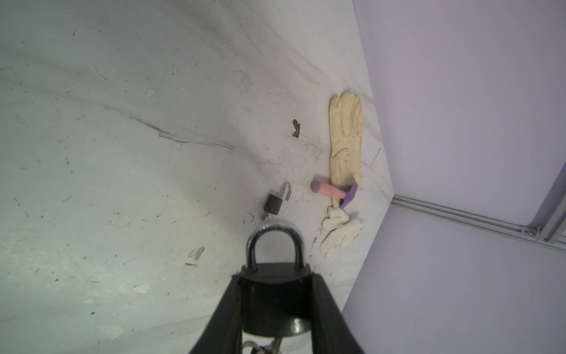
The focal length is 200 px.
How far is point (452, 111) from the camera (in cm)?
47.2
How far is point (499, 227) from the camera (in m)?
0.616
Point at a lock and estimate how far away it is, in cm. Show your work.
Location: (276, 285)
Endpoints: (240, 276), (312, 278)
Apparent size = sqrt((312 - 240)^2 + (278 - 276)^2) = 72 px
Real size ≈ 3.1 cm
Distance from the camera = focal length * real size / apparent size = 200 * 3.1 / 72 = 8.6 cm
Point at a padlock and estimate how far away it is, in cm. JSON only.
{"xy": [274, 202], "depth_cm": 34.3}
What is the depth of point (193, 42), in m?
0.228
